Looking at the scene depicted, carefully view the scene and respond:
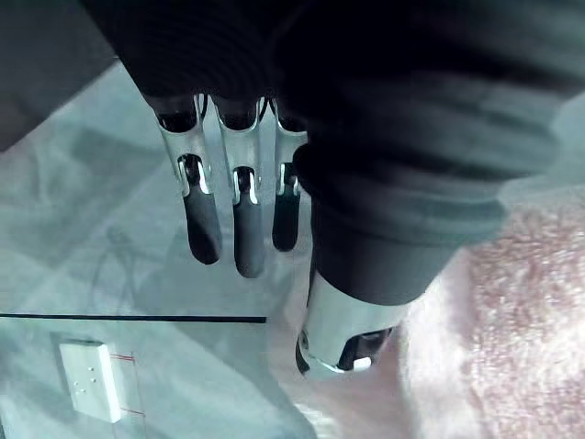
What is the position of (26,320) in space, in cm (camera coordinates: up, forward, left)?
(-14.2, 38.5, 37.1)

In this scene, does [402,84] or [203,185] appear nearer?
[402,84]

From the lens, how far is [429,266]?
0.07 m

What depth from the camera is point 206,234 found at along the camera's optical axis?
0.467 feet

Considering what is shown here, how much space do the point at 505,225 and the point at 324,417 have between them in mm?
162

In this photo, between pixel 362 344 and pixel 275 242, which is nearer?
pixel 362 344

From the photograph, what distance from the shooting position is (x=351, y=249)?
0.07 metres

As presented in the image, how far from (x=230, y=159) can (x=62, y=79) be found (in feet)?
0.89

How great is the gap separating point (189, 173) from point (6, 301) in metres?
0.49

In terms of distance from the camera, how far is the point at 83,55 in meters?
0.25

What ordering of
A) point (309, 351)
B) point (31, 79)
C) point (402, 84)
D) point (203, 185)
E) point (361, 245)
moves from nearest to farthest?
1. point (402, 84)
2. point (361, 245)
3. point (309, 351)
4. point (203, 185)
5. point (31, 79)

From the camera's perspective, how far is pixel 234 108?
0.342ft

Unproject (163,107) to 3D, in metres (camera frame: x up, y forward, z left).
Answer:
(0.039, 0.099, 0.045)

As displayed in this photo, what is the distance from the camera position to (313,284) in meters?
0.09

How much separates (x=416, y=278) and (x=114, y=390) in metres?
0.37

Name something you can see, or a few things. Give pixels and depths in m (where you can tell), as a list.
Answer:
- small white plate [92, 379]: 0.322 m
- pink cloth [513, 348]

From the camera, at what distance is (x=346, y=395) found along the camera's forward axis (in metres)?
0.17

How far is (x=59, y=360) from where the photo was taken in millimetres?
354
